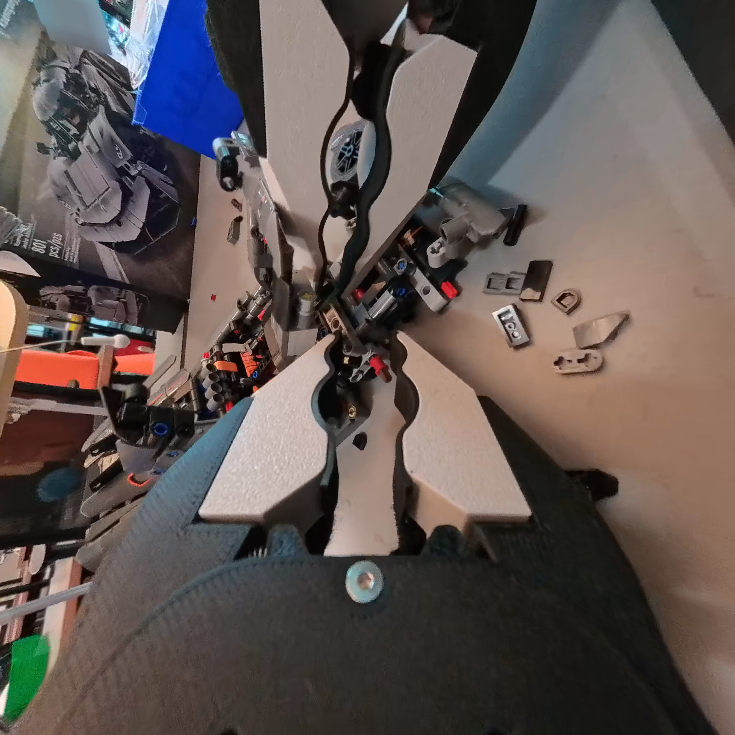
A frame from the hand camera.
Depth reading at pixel (601,503), in cm? Tell me briefly.

The depth is 10.1 cm.

Checking: how far is pixel (413,91) from my camera right now, in cm? Tell me briefly.

Looks like 9.9 cm.

How far is pixel (129,477) from me, looking through this camera, in cm? Tell me briefly.

Approximately 18.8 cm.

